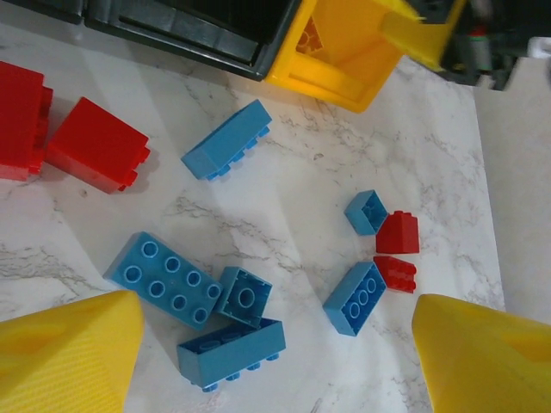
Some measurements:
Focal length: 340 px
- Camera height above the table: 22 centimeters
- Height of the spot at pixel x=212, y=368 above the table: 3 centimeters
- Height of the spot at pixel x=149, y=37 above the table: 3 centimeters
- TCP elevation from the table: 14 centimeters
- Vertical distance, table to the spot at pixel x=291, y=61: 5 centimeters
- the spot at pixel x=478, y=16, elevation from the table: 16 centimeters
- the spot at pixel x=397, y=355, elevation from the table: 0 centimeters
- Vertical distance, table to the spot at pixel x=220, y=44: 4 centimeters
